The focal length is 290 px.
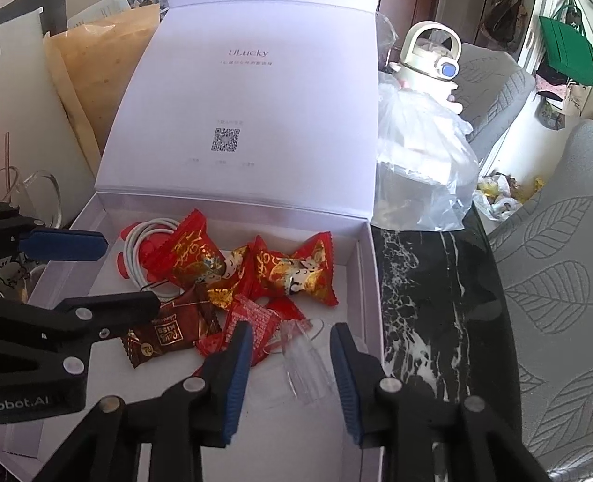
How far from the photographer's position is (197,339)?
173 mm

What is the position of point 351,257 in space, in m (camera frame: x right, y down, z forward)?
(0.043, 0.013, 0.222)

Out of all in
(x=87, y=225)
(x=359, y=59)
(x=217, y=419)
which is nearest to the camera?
(x=217, y=419)

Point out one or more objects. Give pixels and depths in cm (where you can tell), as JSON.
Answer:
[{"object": "open white box", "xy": [366, 267], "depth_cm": 18.4}, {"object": "brown chocolate packet", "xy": [170, 333], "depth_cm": 16.7}, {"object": "dark marbled table", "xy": [422, 295], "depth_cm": 22.8}, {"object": "white bottle", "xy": [433, 55], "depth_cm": 30.1}, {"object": "clear plastic bag", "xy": [422, 154]}, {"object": "coiled white cable", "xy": [142, 248]}]

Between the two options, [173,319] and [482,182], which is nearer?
[173,319]

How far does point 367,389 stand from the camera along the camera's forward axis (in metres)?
0.075

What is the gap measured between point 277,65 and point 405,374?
26.0 cm

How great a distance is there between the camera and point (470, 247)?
0.275 meters

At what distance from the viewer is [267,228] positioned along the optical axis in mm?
212

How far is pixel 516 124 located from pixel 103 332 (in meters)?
2.096

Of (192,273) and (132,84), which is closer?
(192,273)

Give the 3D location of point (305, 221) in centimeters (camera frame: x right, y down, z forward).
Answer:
(0.6, -1.4, 20.4)

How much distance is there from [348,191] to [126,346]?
0.185 meters

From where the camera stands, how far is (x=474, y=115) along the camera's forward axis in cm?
38.9

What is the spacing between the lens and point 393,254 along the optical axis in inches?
10.05

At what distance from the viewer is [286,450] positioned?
0.140 meters

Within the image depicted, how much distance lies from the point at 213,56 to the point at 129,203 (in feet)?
0.475

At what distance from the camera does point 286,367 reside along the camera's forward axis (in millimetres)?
177
